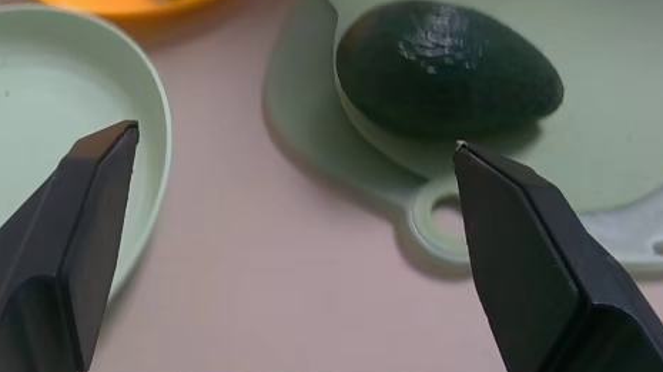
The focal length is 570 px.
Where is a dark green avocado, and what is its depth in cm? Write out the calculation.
Position in the image: (435, 70)
Opposite edges: (337, 69), (553, 69)
Size in pixels = 553 - 337 = 216 px
Actual size ≈ 8.5 cm
Depth = focal length * actual size / size in pixels = 570 * 8.5 / 216 = 22.4 cm
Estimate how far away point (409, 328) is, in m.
0.212
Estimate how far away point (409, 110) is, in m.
0.215
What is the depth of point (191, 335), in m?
0.224
